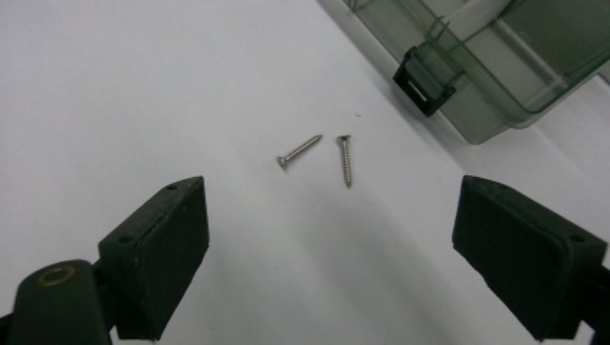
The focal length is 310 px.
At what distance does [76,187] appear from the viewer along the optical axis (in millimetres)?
145

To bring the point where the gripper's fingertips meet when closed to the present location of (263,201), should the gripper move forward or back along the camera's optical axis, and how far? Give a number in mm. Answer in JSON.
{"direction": "forward", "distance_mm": 32}

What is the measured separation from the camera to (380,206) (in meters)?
0.144

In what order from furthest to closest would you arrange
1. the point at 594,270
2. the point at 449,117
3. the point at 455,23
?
the point at 449,117, the point at 455,23, the point at 594,270

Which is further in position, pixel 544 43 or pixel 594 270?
pixel 544 43

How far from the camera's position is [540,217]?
0.069 metres

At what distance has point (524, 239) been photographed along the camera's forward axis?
0.228ft

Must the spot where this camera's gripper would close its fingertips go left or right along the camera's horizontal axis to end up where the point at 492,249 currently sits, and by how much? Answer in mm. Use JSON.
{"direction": "right", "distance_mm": 39}

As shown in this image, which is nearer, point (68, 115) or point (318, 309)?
point (318, 309)

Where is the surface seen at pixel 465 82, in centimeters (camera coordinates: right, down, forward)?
(6.4, -3.6, 12.2)

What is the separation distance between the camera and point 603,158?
5.92 inches

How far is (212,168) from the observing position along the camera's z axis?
0.147 metres

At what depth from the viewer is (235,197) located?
14.4 cm

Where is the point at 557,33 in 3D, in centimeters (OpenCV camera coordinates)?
(12.2, -6.7, 14.9)

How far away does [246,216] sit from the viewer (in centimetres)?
14.2

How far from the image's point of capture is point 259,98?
0.156 m

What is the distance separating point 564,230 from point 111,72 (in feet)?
0.626

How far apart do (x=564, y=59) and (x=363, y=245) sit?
0.136m

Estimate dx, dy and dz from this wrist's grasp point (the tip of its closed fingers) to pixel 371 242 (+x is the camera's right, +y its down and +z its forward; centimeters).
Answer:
(2.2, 2.3, 2.8)

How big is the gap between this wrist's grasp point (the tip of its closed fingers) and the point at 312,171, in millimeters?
37

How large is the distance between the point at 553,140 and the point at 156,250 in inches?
7.07

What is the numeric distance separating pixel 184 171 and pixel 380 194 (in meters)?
0.092

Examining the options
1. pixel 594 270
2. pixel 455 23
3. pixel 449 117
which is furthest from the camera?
pixel 449 117

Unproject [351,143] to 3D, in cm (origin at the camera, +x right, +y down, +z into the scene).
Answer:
(2.3, -1.5, 15.1)

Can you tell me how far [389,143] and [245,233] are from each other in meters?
0.080

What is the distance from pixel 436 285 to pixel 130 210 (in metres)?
0.141
